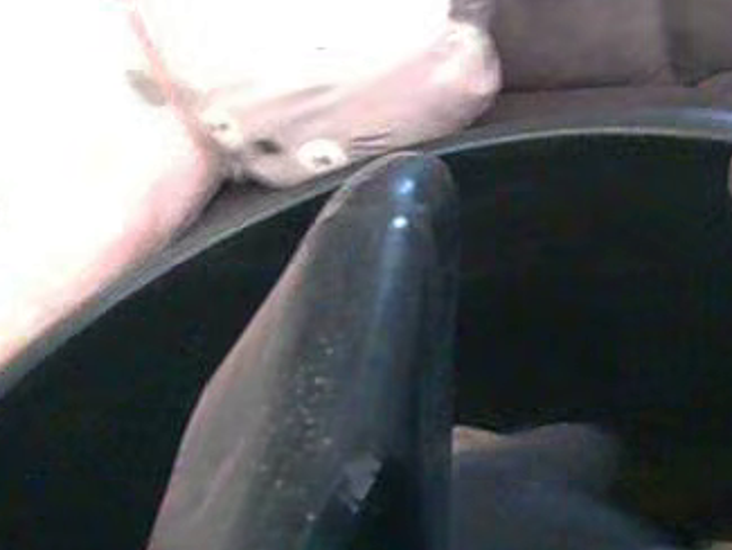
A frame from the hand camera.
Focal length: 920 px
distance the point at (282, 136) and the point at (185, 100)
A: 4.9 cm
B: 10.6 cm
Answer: B
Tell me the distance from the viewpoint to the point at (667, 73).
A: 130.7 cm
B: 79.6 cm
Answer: B
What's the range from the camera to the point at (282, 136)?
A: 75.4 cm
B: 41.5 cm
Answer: A
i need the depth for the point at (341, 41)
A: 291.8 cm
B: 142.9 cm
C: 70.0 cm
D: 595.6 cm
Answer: C
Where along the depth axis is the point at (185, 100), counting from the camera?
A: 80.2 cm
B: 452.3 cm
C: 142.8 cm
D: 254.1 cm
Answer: A
